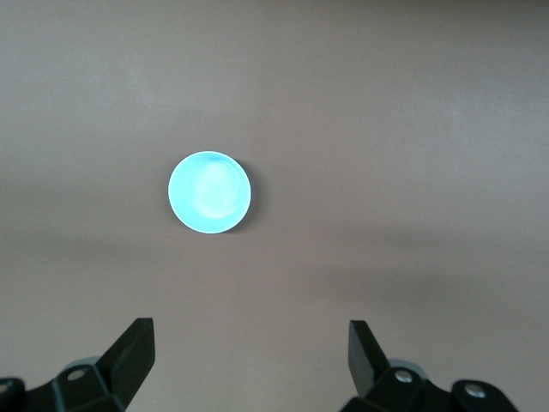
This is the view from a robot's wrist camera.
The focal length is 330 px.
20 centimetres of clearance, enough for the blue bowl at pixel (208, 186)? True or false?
True
